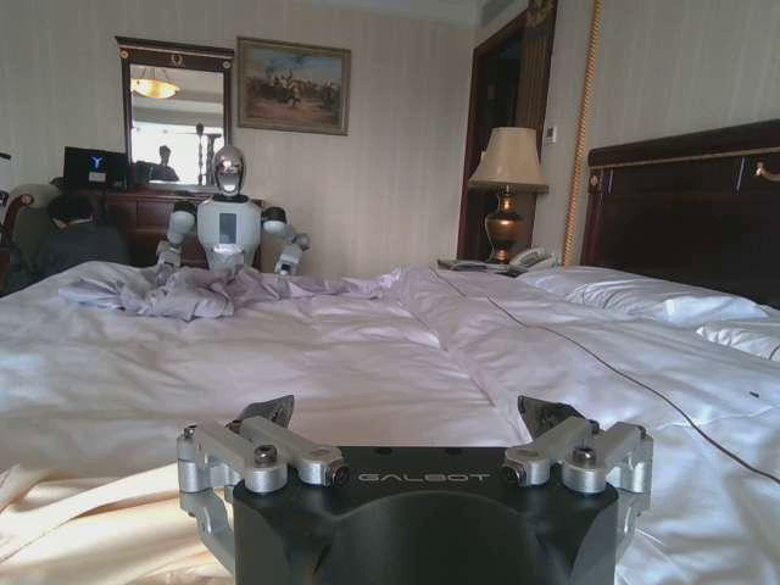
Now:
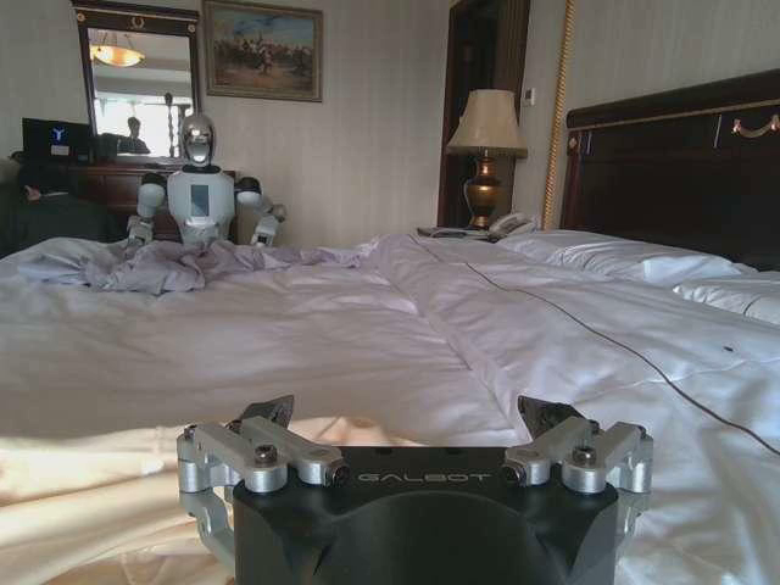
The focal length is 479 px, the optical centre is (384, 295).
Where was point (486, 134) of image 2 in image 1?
[508, 170]
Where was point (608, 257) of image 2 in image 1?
[630, 295]
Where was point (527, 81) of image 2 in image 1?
[548, 119]
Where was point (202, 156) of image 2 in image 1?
[232, 186]
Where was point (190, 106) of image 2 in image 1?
[221, 137]
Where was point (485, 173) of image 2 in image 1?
[506, 208]
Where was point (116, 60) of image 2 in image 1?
[152, 92]
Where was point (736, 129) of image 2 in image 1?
[759, 172]
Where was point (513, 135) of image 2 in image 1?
[535, 172]
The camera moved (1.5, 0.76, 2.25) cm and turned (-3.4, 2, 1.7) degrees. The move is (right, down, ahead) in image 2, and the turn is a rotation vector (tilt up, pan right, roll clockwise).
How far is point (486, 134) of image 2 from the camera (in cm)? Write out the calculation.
Same point in image 1: (508, 170)
Lens distortion: small
Corrected for the turn = (508, 170) rotated by (3.4, -2, -1.7) degrees = (488, 137)
Parallax in y = 137 - 134 = 3 px, too small to triangulate
Depth by eye ~ 241.1 cm
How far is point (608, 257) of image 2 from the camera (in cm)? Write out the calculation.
Same point in image 1: (630, 295)
Lens distortion: small
Corrected for the turn = (630, 295) rotated by (3.4, -2, -1.7) degrees = (609, 260)
Parallax in y = 260 - 257 = 3 px, too small to triangulate
Depth by eye ~ 145.0 cm
